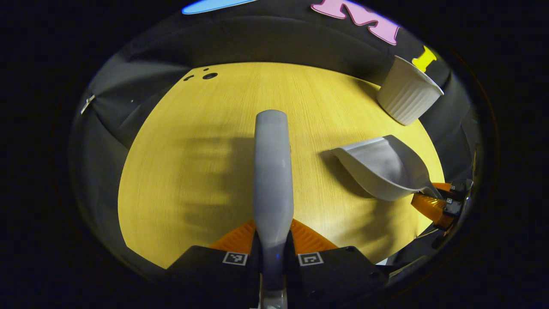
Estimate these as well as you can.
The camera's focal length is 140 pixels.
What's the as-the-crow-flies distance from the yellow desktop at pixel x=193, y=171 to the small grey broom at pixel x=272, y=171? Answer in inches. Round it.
~6 in

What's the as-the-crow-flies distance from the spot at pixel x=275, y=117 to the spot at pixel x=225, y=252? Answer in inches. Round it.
~6 in

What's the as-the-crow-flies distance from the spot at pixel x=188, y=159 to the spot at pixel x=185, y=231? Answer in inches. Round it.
~5 in

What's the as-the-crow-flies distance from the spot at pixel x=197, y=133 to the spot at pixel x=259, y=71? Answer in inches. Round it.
~12 in

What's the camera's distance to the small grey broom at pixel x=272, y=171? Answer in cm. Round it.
Looks like 11 cm.

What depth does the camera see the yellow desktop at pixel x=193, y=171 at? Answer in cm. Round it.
Close to 20 cm.

